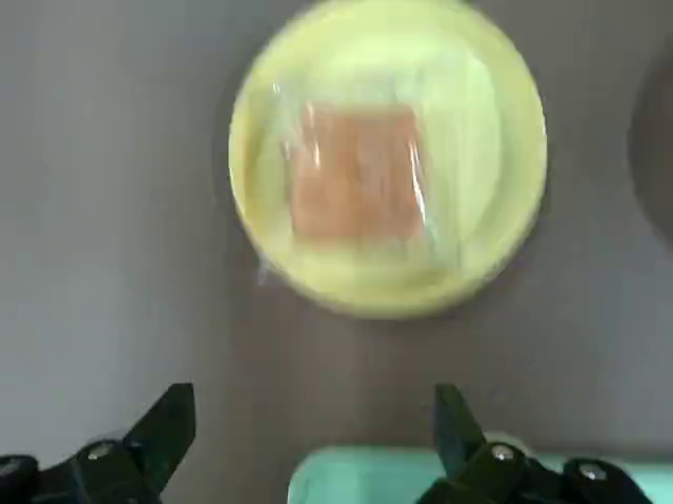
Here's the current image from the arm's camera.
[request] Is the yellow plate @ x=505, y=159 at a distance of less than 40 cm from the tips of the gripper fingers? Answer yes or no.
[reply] Yes.
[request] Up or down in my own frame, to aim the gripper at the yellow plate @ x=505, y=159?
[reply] Up.
